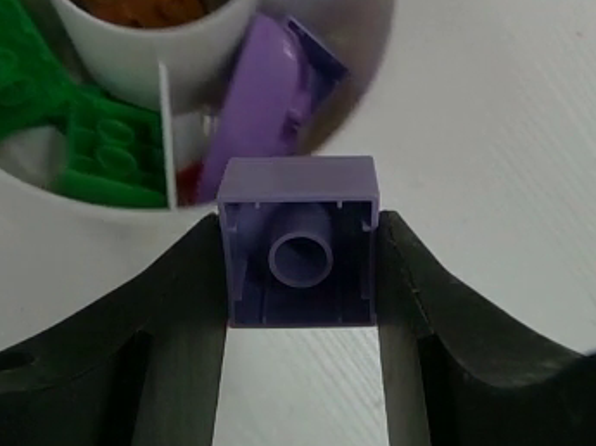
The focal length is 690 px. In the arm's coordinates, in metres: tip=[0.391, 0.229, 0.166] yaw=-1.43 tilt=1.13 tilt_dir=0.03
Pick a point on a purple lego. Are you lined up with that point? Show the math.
Purple lego: at (299, 215)
Where the gripper would land if lowered vertically: (304, 229)
Offset right in the image ~ -0.004 m
Offset up in the image ~ 0.001 m
Image right, in the arm's axes = (cos(yaw), sin(yaw)) = (cos(-1.43), sin(-1.43)) = (0.140, -0.990)
Image up, in the arm's axes = (-sin(yaw), cos(yaw)) = (0.990, 0.140)
Move = offset right * image right + offset up * image up = -0.004 * (0.140, -0.990) + 0.001 * (0.990, 0.140) = (0.000, 0.004) m
Target = tip + move = (0.391, 0.229) + (0.000, 0.004) = (0.391, 0.233) m
Length of the move = sqrt(0.000**2 + 0.004**2) = 0.004 m
Lined up (within 0.02 m)? 0.004 < 0.02, so yes
